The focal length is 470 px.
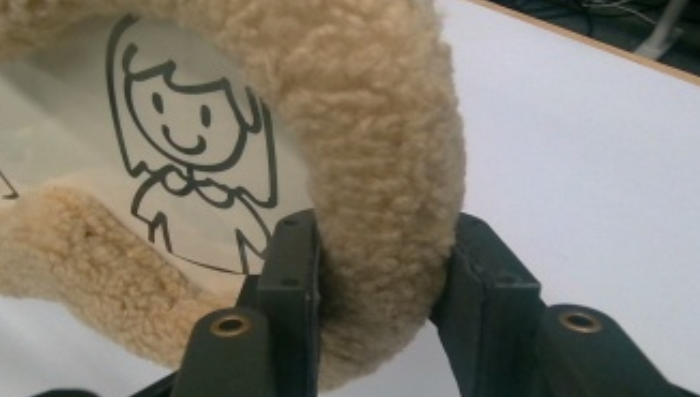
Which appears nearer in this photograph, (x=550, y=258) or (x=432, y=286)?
(x=432, y=286)

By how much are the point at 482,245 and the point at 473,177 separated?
0.604ft

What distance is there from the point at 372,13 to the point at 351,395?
0.525ft

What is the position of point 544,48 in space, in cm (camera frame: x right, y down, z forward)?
(14.1, -10.9, 34.5)

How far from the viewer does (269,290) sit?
7.1 centimetres

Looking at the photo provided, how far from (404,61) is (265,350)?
4.7cm

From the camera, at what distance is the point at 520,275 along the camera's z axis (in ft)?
0.250

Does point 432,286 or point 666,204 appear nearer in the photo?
point 432,286

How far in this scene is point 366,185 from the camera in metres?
0.080

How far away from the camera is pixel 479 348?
7.5 cm

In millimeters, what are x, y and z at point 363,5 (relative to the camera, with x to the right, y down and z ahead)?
(2, -28, 70)

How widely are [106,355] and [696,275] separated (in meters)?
0.276

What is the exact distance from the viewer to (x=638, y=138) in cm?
28.6

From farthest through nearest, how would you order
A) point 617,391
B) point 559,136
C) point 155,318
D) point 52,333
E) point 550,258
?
point 559,136, point 550,258, point 52,333, point 155,318, point 617,391

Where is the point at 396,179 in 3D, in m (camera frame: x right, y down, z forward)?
(0.008, -0.003, 0.079)

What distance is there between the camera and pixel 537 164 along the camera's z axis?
0.892 feet

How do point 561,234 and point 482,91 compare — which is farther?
point 482,91

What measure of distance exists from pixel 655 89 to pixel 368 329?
0.313 m

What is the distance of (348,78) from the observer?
72mm

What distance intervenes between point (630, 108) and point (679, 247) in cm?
10.7

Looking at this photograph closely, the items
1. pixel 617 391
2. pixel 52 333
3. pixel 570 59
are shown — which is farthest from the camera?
pixel 570 59

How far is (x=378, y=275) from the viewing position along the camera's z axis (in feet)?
0.290

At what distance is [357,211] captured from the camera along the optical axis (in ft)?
0.271
